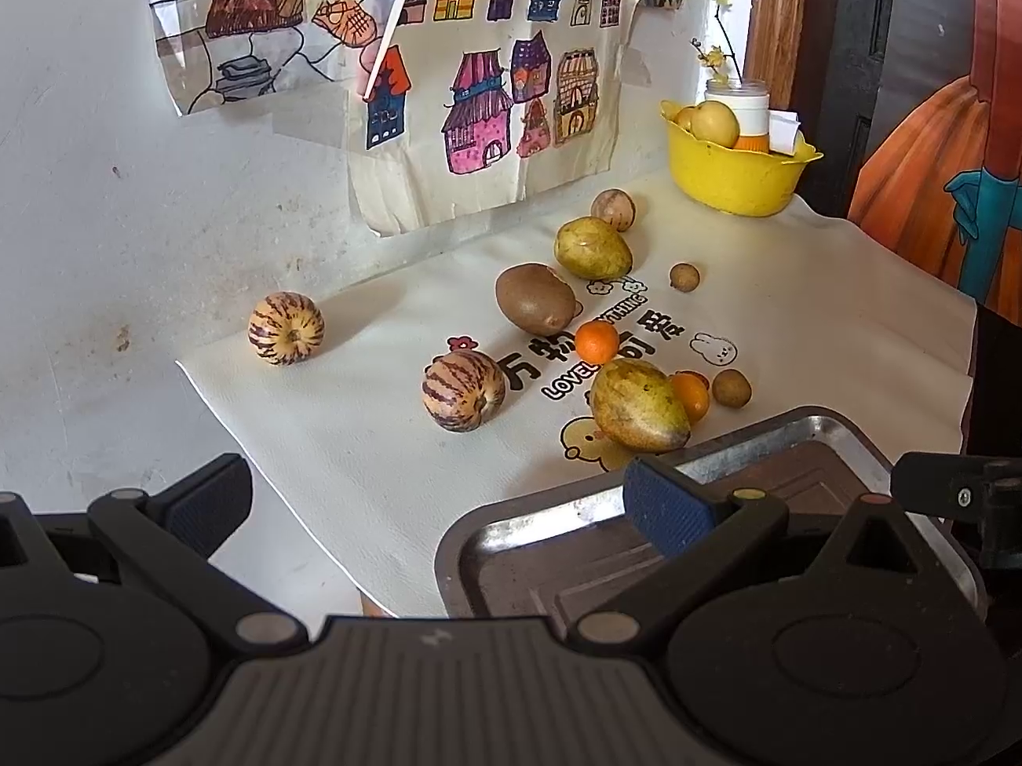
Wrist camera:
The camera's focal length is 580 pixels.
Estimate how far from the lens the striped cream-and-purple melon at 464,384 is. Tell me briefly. Around 337 mm.
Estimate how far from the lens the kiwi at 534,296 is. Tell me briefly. Around 422 mm.
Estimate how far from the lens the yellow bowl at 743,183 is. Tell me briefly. Around 598 mm.
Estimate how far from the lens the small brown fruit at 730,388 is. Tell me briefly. Around 371 mm.
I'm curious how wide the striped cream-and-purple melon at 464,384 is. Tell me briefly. Somewhere near 49 mm.
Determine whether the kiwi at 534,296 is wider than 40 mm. yes
